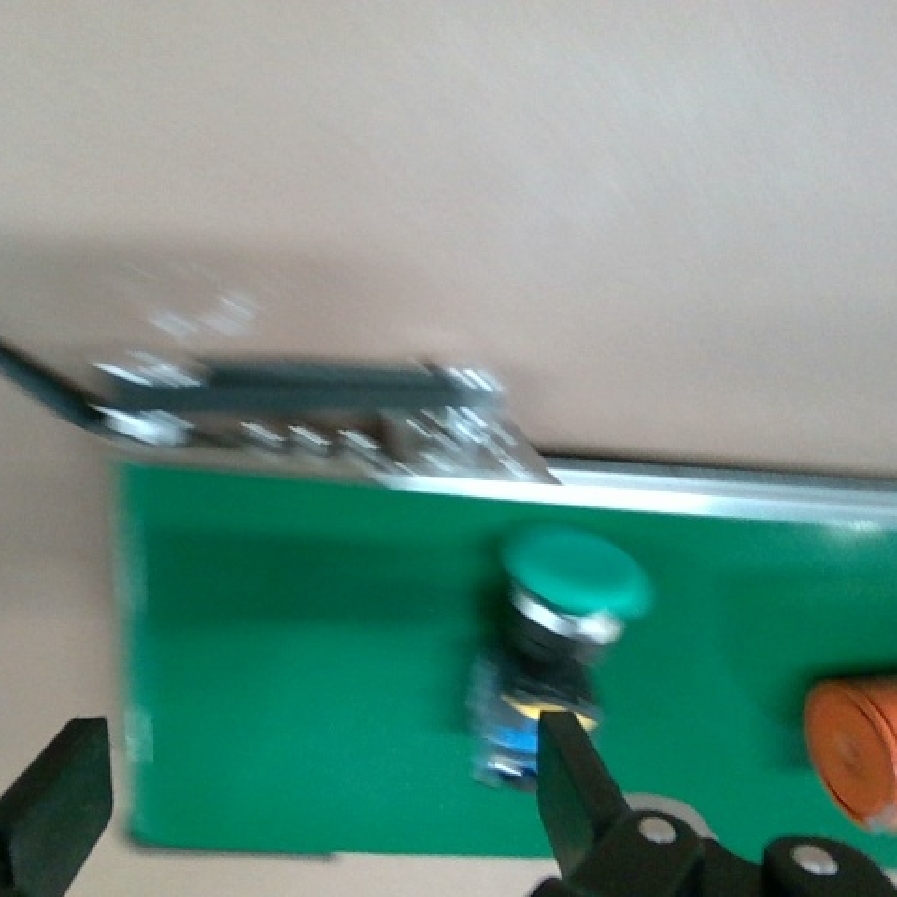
Quick check: width of the green button?
The green button: about 26mm.
how big is the green button lengthwise
I'd say 46mm.
Estimate depth: the orange cylinder.
Somewhere near 232mm.
